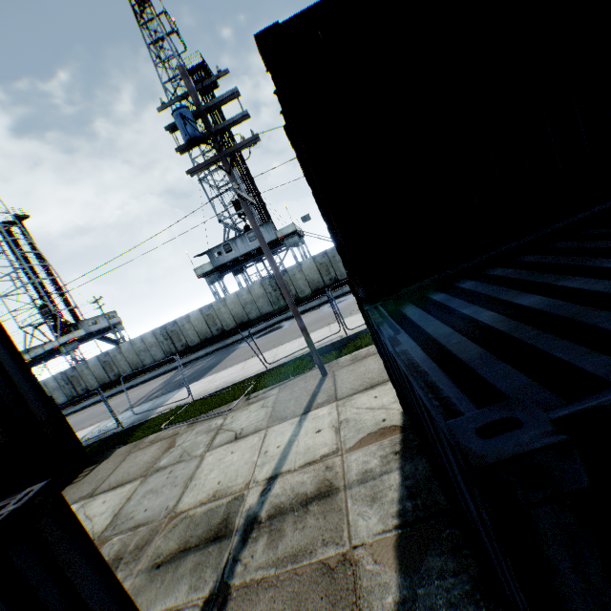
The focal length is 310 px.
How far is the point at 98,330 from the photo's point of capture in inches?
1657

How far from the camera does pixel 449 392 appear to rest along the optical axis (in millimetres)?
1317

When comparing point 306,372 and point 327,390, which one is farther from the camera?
point 306,372

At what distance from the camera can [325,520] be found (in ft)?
15.4

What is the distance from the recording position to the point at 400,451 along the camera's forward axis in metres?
5.38

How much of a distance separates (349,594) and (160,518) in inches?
190

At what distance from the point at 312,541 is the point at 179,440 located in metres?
7.20

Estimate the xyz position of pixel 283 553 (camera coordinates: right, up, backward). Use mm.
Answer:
(-330, -3643, -4492)

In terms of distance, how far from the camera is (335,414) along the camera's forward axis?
7434 millimetres

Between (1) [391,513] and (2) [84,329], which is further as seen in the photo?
(2) [84,329]

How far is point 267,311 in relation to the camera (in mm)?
26750

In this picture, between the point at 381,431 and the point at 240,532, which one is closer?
the point at 240,532

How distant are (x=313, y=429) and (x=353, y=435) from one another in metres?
1.23

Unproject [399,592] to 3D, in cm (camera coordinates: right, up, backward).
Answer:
(105, -319, -340)

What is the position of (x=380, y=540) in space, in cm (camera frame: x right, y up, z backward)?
(99, -311, -404)

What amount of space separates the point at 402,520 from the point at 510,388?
3837 mm

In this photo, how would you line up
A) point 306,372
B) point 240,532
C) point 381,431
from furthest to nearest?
point 306,372
point 381,431
point 240,532

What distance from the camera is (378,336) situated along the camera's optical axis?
10.7 ft

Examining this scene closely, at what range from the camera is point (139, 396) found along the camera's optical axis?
68.1 ft

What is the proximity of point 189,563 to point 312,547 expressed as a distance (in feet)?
7.53

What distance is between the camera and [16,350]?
13.3ft

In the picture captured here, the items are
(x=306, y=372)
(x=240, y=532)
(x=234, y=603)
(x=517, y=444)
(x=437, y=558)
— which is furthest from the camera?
(x=306, y=372)

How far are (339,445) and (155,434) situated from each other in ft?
28.4
